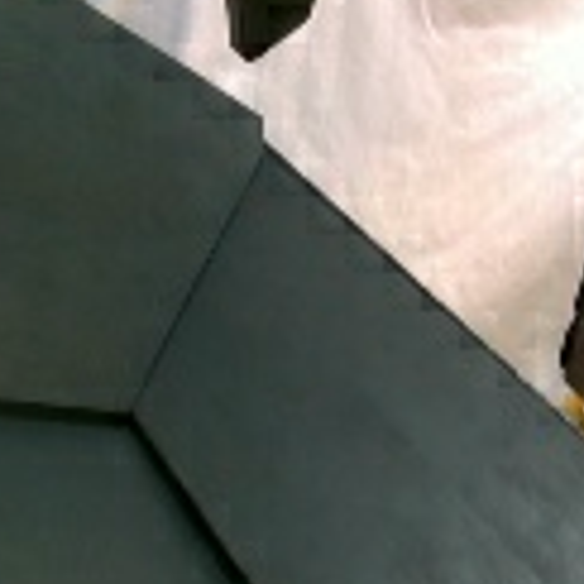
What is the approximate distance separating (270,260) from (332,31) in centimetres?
30.2

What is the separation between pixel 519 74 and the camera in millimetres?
654

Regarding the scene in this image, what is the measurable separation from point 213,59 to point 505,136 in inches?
14.59

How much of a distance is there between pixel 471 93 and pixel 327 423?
320 mm

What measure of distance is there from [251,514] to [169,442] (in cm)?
6.8

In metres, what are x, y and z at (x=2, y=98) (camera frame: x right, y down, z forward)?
(-0.165, -0.084, 0.451)

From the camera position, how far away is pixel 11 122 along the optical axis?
0.45 metres

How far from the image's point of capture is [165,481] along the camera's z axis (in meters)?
0.47

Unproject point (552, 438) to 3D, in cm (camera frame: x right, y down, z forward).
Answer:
(16.2, 6.8, 45.1)

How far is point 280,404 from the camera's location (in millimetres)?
483

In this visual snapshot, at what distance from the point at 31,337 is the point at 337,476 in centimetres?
18.7

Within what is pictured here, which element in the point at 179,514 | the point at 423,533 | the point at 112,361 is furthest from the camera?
the point at 112,361

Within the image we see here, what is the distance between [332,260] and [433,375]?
10.8cm

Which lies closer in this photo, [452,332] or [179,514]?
[179,514]

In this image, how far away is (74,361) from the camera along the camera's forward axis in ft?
1.52

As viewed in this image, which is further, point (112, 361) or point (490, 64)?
point (490, 64)

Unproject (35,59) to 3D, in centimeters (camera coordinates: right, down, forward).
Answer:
(-15.4, -10.5, 47.3)

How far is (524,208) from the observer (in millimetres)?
623

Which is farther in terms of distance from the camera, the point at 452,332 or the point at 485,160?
the point at 485,160

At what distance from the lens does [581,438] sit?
451 mm

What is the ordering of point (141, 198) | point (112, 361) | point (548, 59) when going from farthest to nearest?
point (548, 59) > point (141, 198) > point (112, 361)

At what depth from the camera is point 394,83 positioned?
0.73 m

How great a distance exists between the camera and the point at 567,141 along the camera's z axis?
0.61m
